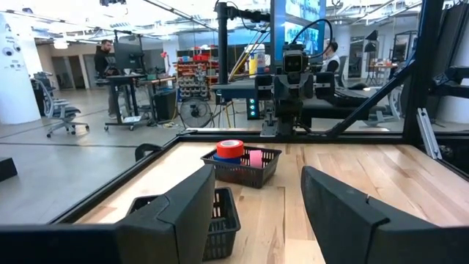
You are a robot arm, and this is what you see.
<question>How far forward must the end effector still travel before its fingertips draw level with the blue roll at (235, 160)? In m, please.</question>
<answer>0.373</answer>
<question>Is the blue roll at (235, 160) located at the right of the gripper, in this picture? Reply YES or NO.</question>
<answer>NO</answer>
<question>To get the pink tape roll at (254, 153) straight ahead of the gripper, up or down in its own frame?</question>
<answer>down</answer>
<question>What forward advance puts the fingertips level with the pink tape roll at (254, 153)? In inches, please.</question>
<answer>13.9</answer>
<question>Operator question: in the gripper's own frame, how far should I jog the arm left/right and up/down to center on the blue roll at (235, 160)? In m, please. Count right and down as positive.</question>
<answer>(-0.014, 0.176)</answer>
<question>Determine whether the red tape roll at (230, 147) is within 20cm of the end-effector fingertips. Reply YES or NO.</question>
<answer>NO</answer>
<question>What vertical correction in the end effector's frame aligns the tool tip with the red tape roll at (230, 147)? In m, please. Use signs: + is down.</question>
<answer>0.147</answer>
